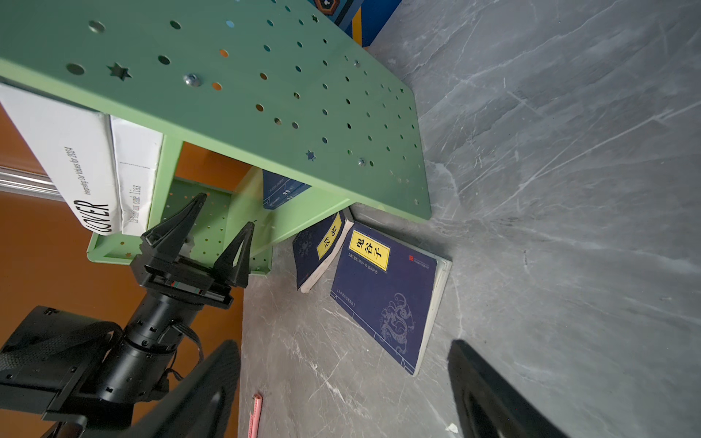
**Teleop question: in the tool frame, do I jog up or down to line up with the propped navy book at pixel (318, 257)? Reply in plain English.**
For pointing at the propped navy book at pixel (318, 257), the required vertical shift in the gripper's frame is down.

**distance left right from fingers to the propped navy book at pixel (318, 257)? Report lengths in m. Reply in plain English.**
Roughly 0.041 m to the left for the propped navy book at pixel (318, 257).

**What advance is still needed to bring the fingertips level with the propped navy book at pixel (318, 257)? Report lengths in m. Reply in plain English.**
0.323 m along the approach axis.

